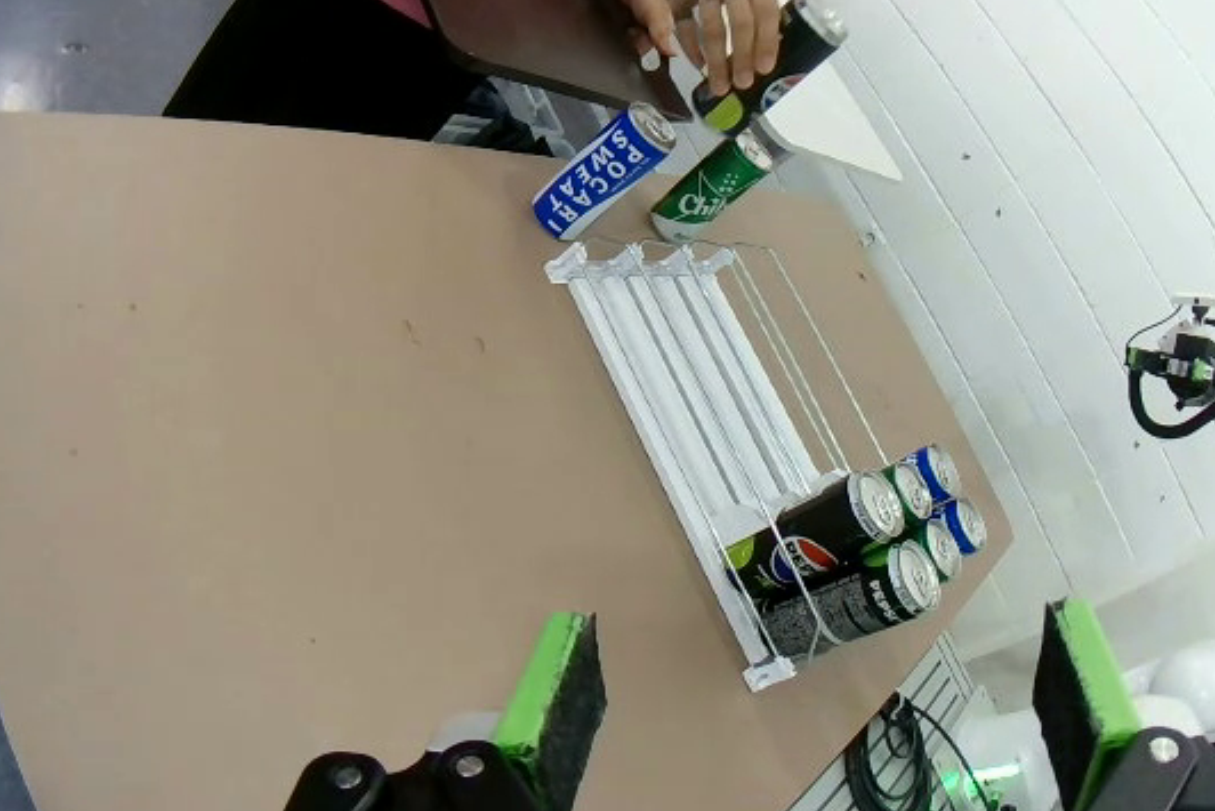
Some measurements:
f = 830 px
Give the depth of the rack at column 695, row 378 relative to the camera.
0.736 m
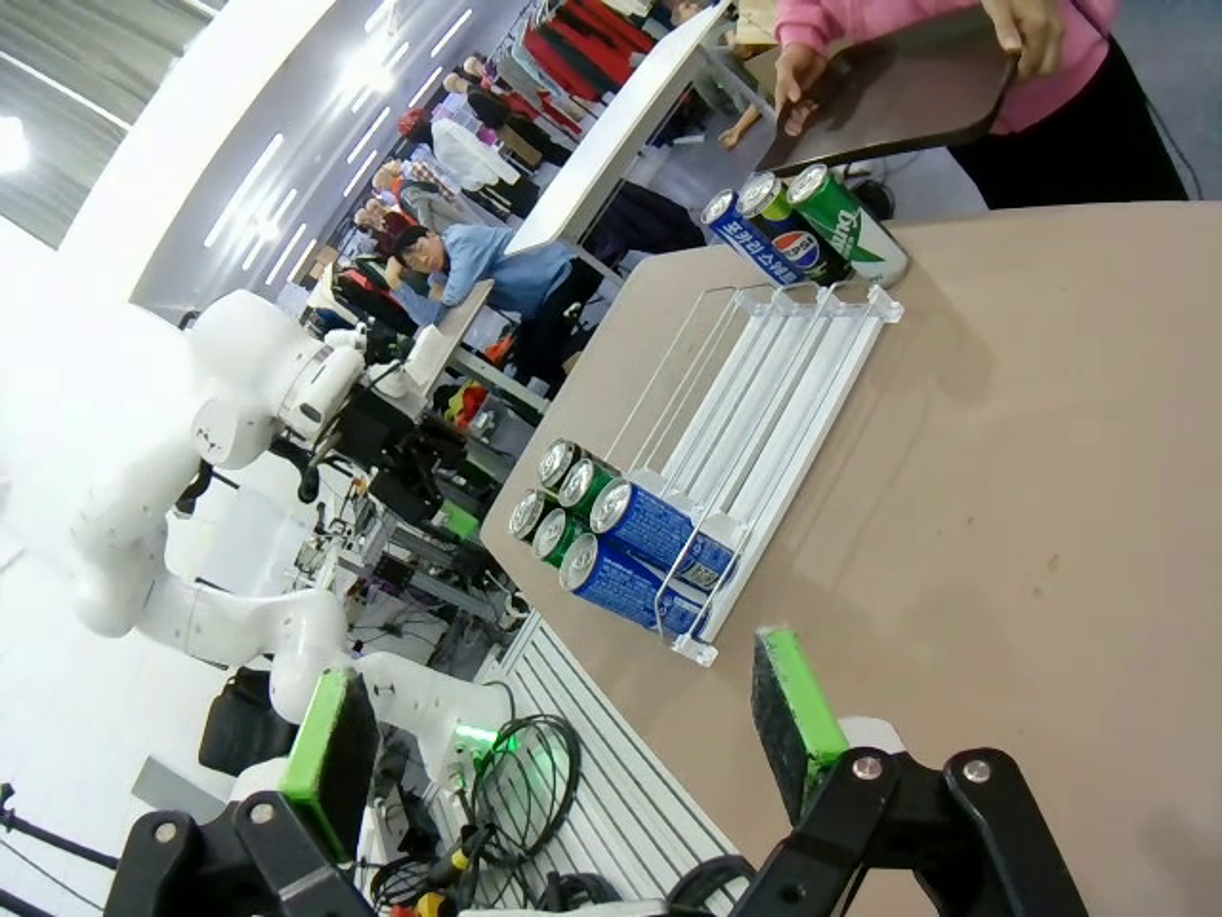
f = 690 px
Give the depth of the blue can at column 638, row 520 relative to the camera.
0.563 m
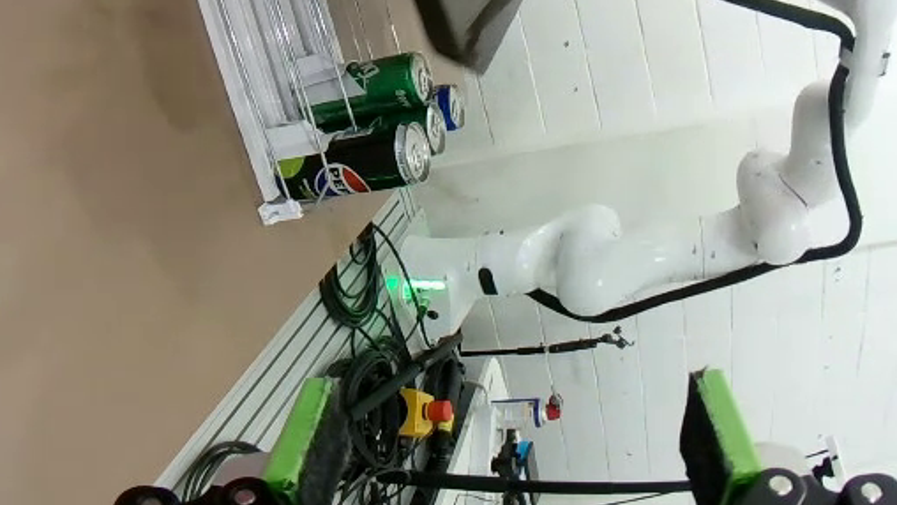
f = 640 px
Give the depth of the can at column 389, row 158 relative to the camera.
0.526 m
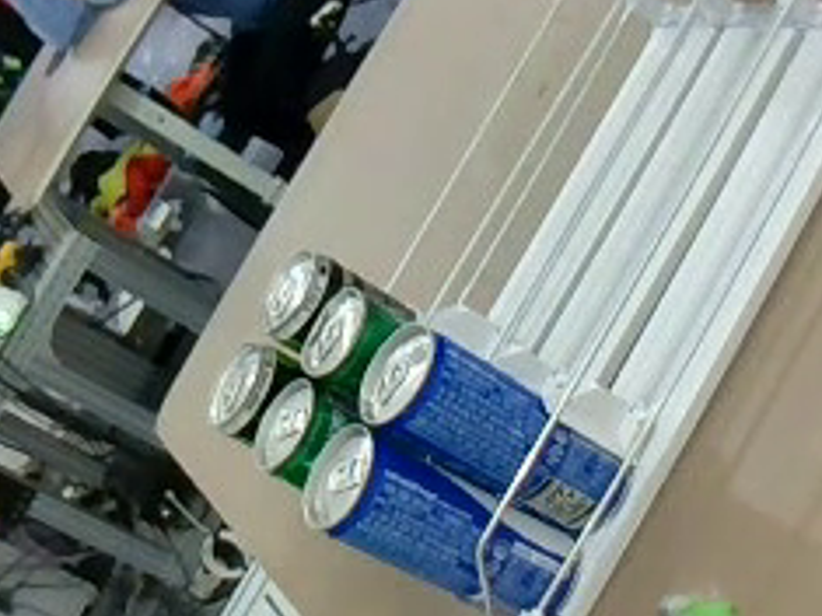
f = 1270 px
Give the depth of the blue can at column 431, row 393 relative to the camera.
0.558 m
